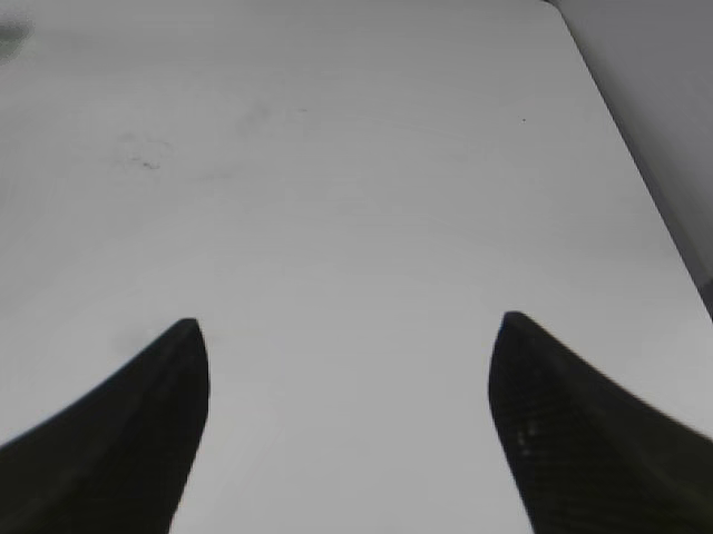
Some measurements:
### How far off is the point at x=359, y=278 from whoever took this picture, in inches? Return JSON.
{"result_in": 14.9}

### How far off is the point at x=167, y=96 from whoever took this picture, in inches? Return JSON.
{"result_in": 19.1}

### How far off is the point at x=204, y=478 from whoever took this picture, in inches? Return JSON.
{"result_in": 11.6}

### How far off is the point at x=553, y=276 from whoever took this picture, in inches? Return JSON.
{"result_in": 15.4}

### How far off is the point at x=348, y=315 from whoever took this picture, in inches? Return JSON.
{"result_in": 14.2}

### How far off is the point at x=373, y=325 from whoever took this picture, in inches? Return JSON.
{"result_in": 14.1}

